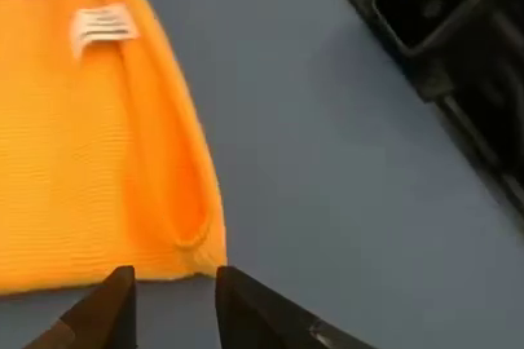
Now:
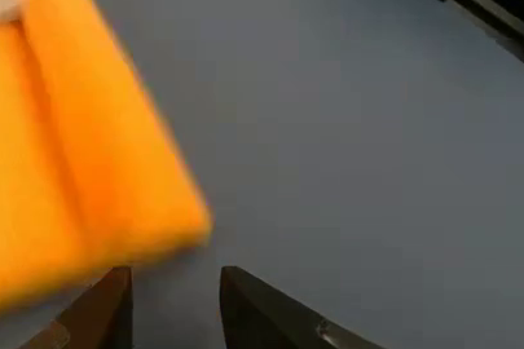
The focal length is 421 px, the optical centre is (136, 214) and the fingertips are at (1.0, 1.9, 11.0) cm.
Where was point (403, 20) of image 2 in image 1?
[394, 110]
